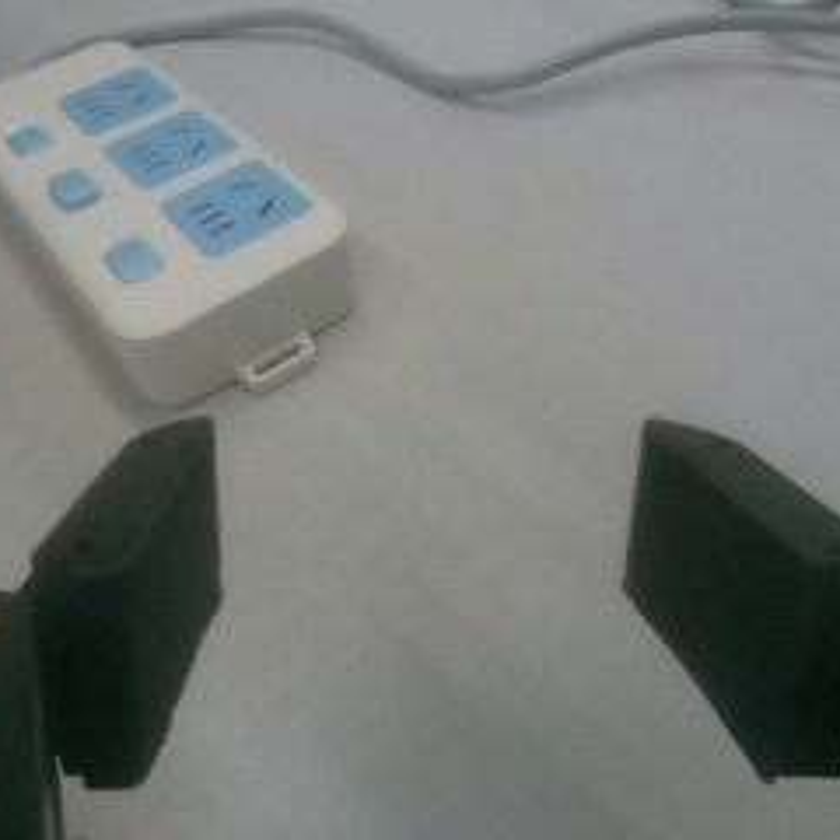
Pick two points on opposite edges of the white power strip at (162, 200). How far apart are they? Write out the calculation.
Physical size ≈ 7.1 cm
Endpoints: (60, 272), (250, 140)
Size in pixels = √((250 − 60)² + (272 − 140)²) = 231 px
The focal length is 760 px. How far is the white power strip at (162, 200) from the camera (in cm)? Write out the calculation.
Depth = focal length × physical size / size in pixels = 760 × 7.1 / 231 = 23.4 cm
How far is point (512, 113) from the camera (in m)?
0.28
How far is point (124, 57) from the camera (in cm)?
28.2
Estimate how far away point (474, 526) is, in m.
0.18
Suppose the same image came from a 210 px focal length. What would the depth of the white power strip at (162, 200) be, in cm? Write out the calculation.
Depth = focal length × physical size / size in pixels = 210 × 7.1 / 231 = 6.5 cm
